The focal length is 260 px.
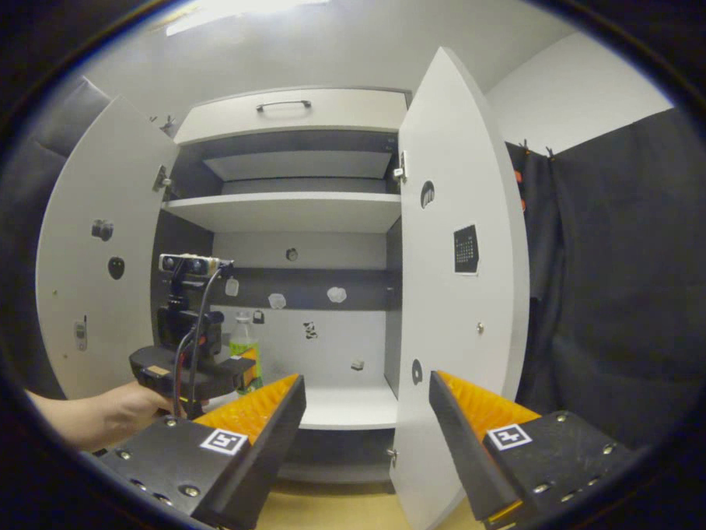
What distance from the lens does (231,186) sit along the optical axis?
0.648m

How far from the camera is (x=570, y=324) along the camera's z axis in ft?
2.319

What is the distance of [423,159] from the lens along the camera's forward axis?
0.294m

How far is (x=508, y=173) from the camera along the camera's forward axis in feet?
0.457

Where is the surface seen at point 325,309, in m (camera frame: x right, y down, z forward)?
(-0.071, 0.128, 0.628)

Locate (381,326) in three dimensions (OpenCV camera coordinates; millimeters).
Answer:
(74, 182, 631)

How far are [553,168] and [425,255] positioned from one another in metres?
1.152

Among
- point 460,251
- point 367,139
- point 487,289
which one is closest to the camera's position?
point 487,289

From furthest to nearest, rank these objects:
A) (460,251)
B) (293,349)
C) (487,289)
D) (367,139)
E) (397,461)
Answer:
(293,349)
(367,139)
(397,461)
(460,251)
(487,289)

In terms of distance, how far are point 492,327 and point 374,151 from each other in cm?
49.3

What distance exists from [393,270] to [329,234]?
0.213m

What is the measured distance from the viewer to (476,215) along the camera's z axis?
0.175 m

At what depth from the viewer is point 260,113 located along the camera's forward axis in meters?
0.415

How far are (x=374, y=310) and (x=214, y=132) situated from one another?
0.619 metres

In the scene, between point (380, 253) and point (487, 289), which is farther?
point (380, 253)

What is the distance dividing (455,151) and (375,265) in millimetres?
461

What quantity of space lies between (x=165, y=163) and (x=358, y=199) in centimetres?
38.8

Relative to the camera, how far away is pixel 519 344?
125 mm

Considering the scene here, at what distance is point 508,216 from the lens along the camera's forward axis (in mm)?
134

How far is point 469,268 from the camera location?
0.186 m

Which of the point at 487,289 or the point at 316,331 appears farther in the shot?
the point at 316,331

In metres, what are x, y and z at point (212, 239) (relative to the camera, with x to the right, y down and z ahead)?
(-0.396, -0.085, 0.625)

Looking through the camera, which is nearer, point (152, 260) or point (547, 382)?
point (152, 260)
